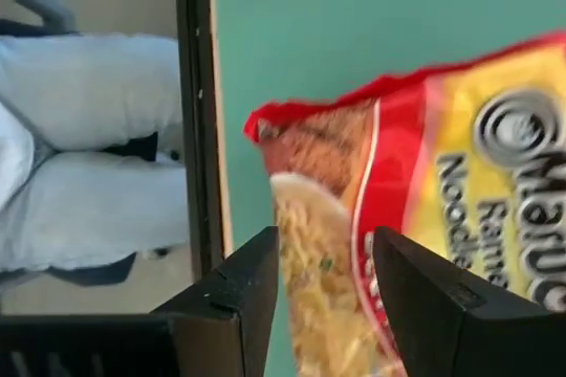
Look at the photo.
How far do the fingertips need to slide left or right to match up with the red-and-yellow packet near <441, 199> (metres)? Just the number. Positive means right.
+0.033
